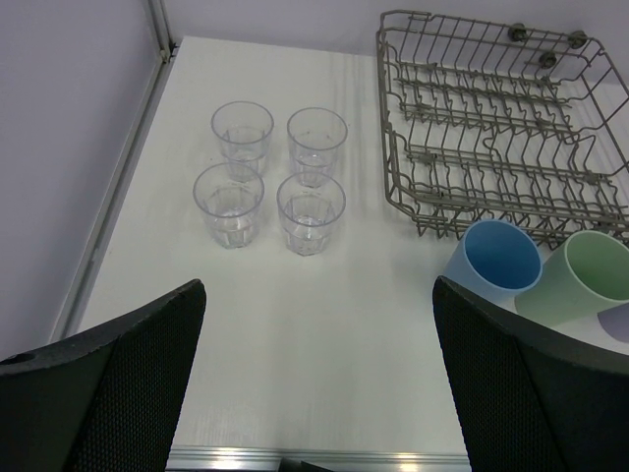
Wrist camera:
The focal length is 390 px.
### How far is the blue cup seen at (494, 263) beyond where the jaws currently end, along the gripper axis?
approximately 19.1 cm

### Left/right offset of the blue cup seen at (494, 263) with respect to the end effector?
21.4 cm to the right

